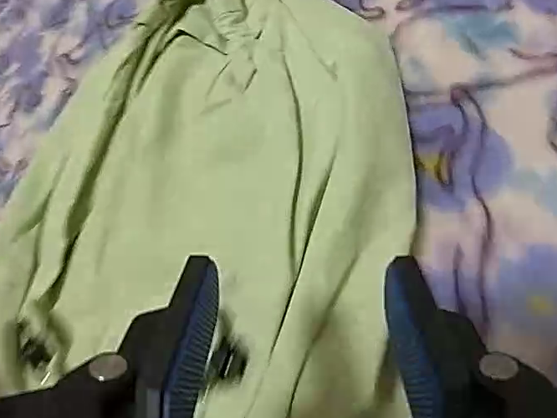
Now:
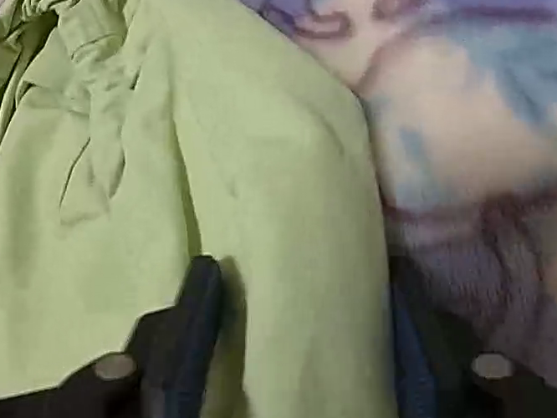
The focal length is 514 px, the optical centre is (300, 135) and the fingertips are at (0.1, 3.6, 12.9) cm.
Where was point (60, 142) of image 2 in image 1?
[206, 65]
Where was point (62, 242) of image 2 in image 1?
[204, 122]
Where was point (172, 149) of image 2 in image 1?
[284, 67]
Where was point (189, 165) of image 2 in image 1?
[294, 75]
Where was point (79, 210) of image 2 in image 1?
[222, 98]
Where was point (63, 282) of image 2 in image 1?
[203, 145]
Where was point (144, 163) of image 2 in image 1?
[268, 72]
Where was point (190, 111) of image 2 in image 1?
[305, 43]
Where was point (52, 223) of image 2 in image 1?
[195, 113]
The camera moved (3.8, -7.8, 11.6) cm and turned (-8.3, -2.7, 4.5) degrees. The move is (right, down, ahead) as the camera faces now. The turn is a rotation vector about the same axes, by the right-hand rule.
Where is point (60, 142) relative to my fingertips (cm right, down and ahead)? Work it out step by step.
Match in image 1: (206, 65)
Lens distortion: too large to triangulate
Estimated depth: about 16.8 cm
Right of the camera: about -8.5 cm
Down from the camera: about 0.2 cm
Offset = (right, down, depth) - fingertips = (-8.5, 0.2, 16.8) - (0.1, 3.6, 12.9) = (-8.6, -3.4, 3.9) cm
Would the fingertips close on that exact spot? no
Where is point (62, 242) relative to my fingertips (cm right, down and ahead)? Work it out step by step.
Match in image 1: (204, 122)
Lens distortion: large, but it mostly cancels out here
Without the rotation = (204, 122) rotated by (8.3, 2.7, -4.5) degrees = (224, 54)
Disparity in y = 54 - 242 = -188 px
Pixels from centre = 54 - 135 = -81 px
Depth = (focal length * move down - pixels from centre * move ahead) / disparity = (514 * (-7.8) - (-81) * 11.6) / (-188) = (-4009.2 - (-939.6)) / (-188) = -3069.6 / (-188) = 16.3 cm
Right of the camera: about -8.3 cm
Down from the camera: about 3.7 cm
Offset = (right, down, depth) - fingertips = (-8.3, 3.7, 16.3) - (0.1, 3.6, 12.9) = (-8.4, 0.1, 3.4) cm
Would the fingertips close on that exact spot? no
